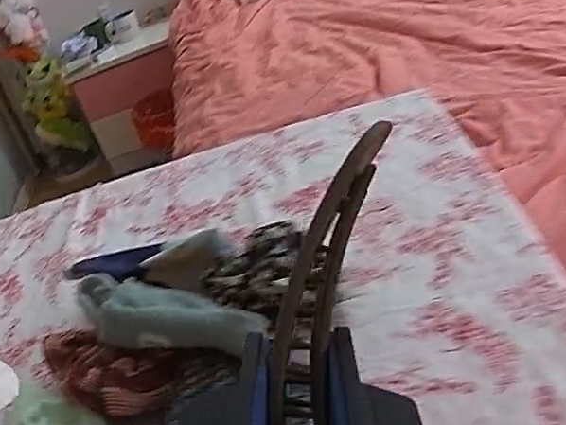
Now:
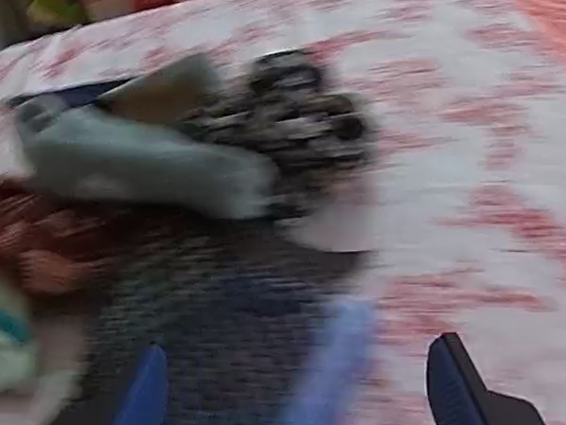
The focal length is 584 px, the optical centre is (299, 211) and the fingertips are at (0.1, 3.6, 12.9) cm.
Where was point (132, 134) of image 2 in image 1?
[168, 299]
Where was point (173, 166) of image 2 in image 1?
[203, 323]
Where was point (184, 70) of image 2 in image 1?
[200, 242]
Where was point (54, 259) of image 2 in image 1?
[124, 392]
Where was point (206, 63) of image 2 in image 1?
[215, 232]
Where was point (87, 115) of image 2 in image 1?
[134, 285]
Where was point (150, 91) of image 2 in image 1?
[177, 259]
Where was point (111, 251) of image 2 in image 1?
[164, 383]
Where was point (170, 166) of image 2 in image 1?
[201, 323]
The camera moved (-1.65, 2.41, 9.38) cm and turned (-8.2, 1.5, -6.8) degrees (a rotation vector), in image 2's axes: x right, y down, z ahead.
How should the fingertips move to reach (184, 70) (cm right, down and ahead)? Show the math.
Same point in image 1: (200, 242)
Lens distortion: too large to triangulate
Depth ≈ 24.9 cm
Right of the camera ≈ -5.1 cm
Down from the camera ≈ -6.2 cm
From the fingertips = (right, down, depth) − fingertips = (-5.1, -6.2, 24.9) − (0.1, 3.6, 12.9) = (-5.2, -9.8, 12.0) cm
Between the fingers? no
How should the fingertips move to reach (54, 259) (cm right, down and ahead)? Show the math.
Same point in image 1: (124, 392)
Lens distortion: large, but it mostly cancels out here
With the camera's turn undone = (124, 392) rotated by (8.2, -1.5, 6.8) degrees = (98, 283)
Disparity in x = 98 − 54 = 44 px
Pixels from centre = 98 − 299 = -201 px
Depth = (focal length × move right − pixels from centre × move ahead) ÷ disparity = (584 × (-1.65) − (-201) × 9.38) ÷ 44 = (-963.6 − (-1885.38)) ÷ 44 = 921.78 ÷ 44 = 20.9 cm
Right of the camera ≈ -9.4 cm
Down from the camera ≈ 1.9 cm
From the fingertips = (right, down, depth) − fingertips = (-9.4, 1.9, 20.9) − (0.1, 3.6, 12.9) = (-9.5, -1.7, 8.0) cm
Between the fingers? no
